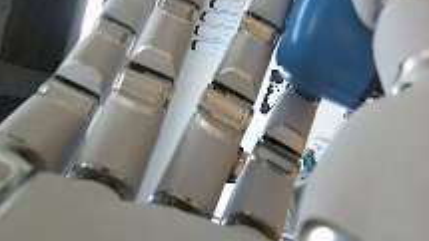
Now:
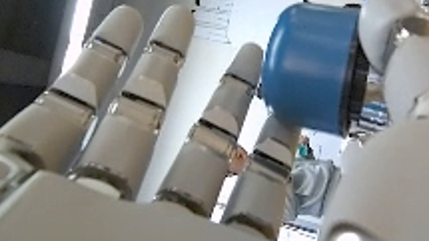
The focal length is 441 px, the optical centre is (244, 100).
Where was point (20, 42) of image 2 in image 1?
[27, 57]
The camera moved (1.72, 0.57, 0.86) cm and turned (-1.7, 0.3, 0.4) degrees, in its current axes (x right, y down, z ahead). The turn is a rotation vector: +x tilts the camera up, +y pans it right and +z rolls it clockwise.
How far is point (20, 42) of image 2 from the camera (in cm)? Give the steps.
Same point in image 1: (27, 57)
Lens distortion: small, but non-square pixels can throw off triangulation
Depth by eye ≈ 358.2 cm
